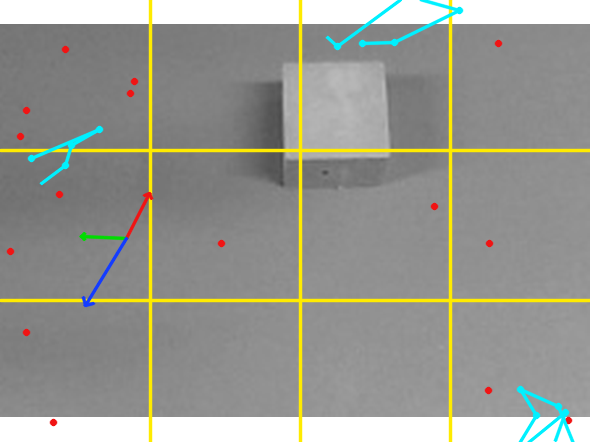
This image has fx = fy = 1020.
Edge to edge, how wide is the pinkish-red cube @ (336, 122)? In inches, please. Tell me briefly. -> 2.5 inches or so.
